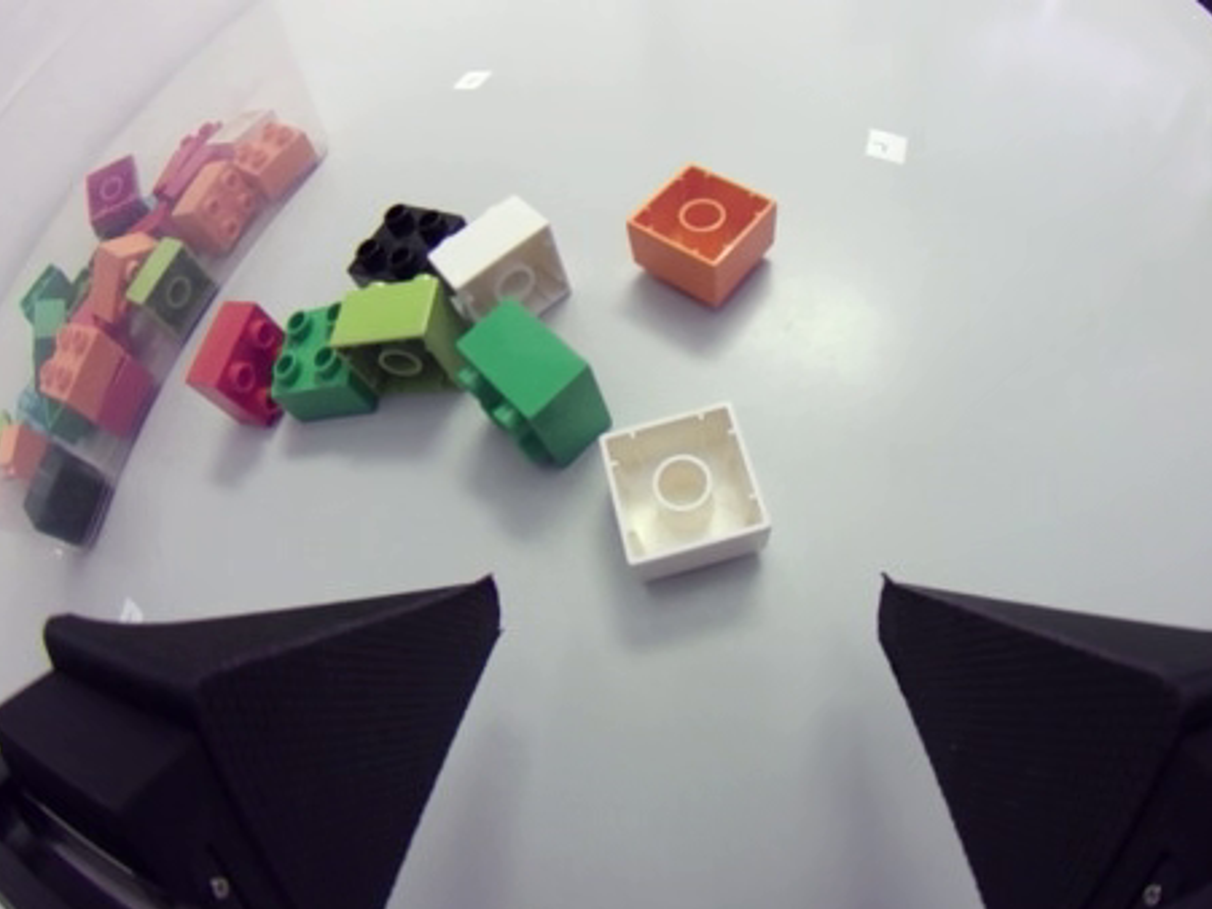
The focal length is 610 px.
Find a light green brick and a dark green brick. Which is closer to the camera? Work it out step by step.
Light green brick: at (364, 350), depth ≈ 15.8 cm
Dark green brick: at (533, 383), depth ≈ 13.6 cm
Comparison: 13.6 < 15.8
Closer to the camera: dark green brick
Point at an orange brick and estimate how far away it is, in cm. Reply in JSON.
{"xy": [700, 229], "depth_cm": 16.4}
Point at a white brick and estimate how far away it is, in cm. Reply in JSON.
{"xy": [678, 490], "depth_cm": 14.3}
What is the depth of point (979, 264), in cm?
18.2
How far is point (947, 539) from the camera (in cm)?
14.7
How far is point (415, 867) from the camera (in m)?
0.118
